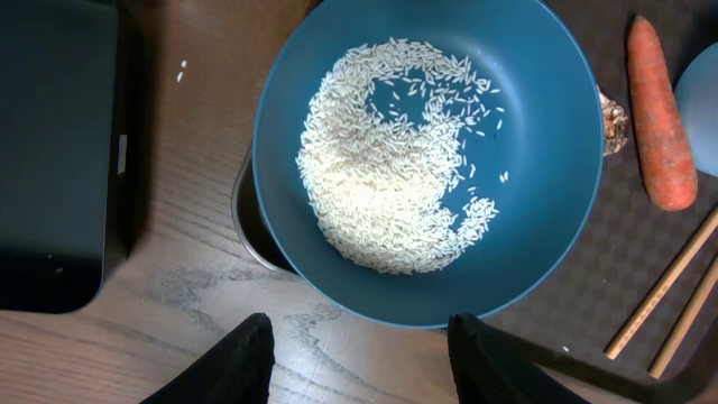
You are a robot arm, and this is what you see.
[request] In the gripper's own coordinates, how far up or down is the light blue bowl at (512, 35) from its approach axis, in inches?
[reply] 2.6 in up
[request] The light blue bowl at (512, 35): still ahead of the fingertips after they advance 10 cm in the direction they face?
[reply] yes
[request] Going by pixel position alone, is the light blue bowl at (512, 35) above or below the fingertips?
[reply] above
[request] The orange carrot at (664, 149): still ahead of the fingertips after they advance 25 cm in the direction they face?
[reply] no
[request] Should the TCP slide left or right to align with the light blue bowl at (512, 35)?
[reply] right
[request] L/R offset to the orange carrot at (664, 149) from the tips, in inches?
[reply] 8.1 in right
